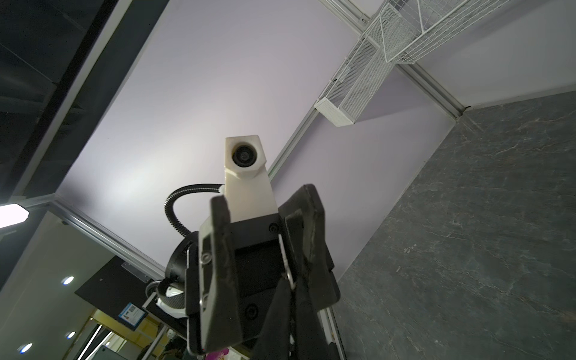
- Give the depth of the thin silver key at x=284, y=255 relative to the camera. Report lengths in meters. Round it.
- approximately 0.15 m
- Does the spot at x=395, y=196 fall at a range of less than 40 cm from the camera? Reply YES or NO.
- NO
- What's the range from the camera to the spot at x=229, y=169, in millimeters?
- approximately 175 mm
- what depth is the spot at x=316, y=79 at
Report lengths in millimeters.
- approximately 663 mm
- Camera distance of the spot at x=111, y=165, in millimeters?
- approximately 673 mm
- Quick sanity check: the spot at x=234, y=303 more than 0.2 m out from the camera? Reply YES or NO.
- NO
